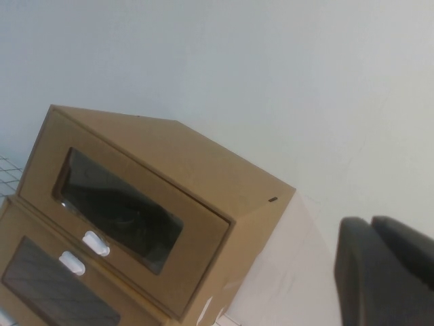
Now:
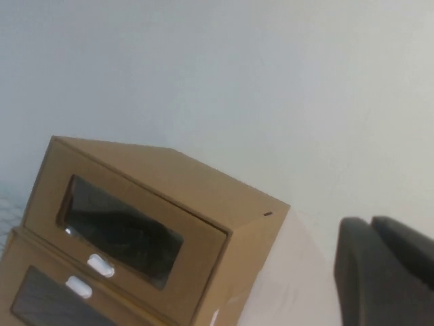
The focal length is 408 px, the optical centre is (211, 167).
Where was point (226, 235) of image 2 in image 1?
[228, 224]
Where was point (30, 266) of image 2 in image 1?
[24, 236]
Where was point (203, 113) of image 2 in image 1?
[212, 86]
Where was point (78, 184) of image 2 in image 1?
[76, 157]
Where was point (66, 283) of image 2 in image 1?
[60, 258]
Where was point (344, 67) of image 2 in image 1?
[367, 48]
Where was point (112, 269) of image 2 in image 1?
[108, 248]
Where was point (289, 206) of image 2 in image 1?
[294, 189]
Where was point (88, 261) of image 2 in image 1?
[83, 238]
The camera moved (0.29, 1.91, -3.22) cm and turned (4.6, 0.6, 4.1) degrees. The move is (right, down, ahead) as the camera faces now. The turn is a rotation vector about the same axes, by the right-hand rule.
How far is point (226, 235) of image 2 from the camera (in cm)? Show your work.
Same point in image 1: (228, 224)
Lens distortion: small
Corrected for the turn = (228, 224) rotated by (-4.6, -0.6, -4.1) degrees = (229, 257)
Disparity in y = 257 - 235 = 22 px
Pixels from centre = 257 - 167 = 90 px
Depth = (focal length * move down - pixels from centre * move ahead) / disparity = (408 * 1.91 - 90 * (-3.22)) / 22 = (779.28 - (-289.8)) / 22 = 1069.08 / 22 = 48.6 cm
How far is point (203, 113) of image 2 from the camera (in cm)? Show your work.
Same point in image 1: (212, 86)
Lens distortion: small
Corrected for the turn = (212, 86) rotated by (-4.6, -0.6, -4.1) degrees = (203, 120)
Disparity in y = 120 - 113 = 7 px, too small to triangulate
Depth ~ 86.7 cm
